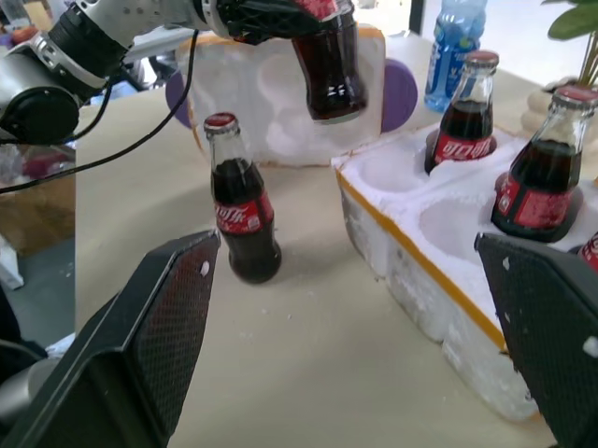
> Would you mind estimating how wide the bottle at (241, 203) is?
[a] 21 millimeters
[b] 45 millimeters
[c] 211 millimeters
[d] 98 millimeters
[b] 45 millimeters
> Estimate the camera's range to the bottle at (241, 203).
[a] 925 millimeters
[b] 1581 millimeters
[c] 316 millimeters
[d] 541 millimeters
[c] 316 millimeters
